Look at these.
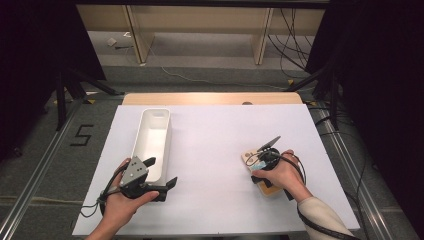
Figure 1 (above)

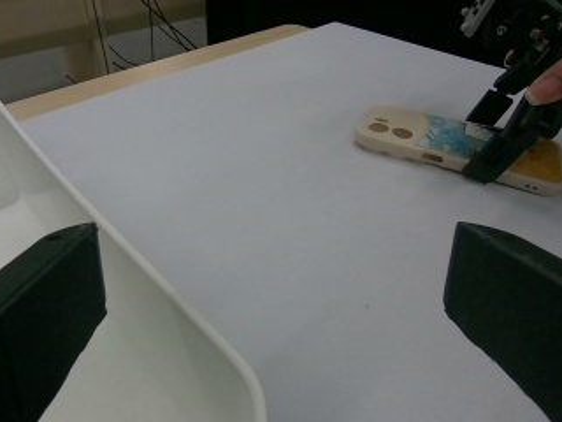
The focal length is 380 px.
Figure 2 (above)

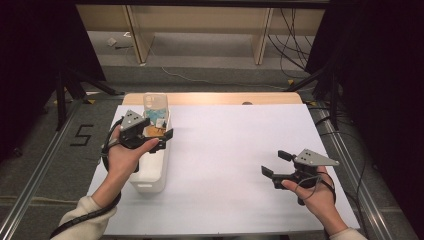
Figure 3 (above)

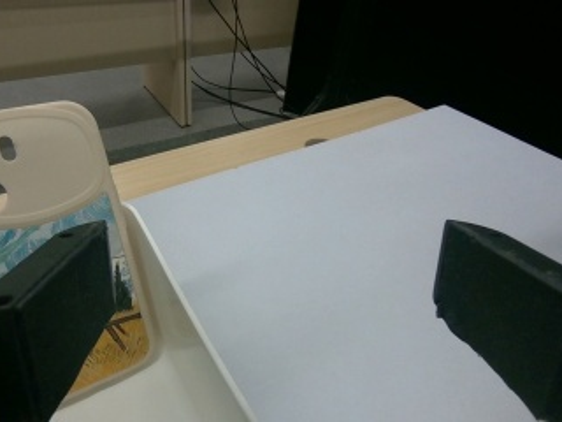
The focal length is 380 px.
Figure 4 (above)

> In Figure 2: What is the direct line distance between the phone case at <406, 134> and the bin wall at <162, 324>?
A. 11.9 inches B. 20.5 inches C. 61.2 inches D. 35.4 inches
A.
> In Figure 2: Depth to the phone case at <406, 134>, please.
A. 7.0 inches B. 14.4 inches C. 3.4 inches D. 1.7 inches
B.
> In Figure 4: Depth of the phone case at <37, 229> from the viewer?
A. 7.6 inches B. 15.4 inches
A.
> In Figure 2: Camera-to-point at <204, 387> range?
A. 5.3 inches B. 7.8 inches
A.
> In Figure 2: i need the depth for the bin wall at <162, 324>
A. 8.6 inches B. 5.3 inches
B.
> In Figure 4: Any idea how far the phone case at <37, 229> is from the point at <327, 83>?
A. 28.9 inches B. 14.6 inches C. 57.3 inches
C.
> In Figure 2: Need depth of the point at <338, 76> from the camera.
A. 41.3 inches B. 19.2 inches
B.
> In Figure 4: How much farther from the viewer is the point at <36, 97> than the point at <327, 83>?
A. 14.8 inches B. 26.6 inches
A.
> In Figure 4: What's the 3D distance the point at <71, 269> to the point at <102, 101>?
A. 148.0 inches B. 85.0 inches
B.
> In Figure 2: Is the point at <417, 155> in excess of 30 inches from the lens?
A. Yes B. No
B.
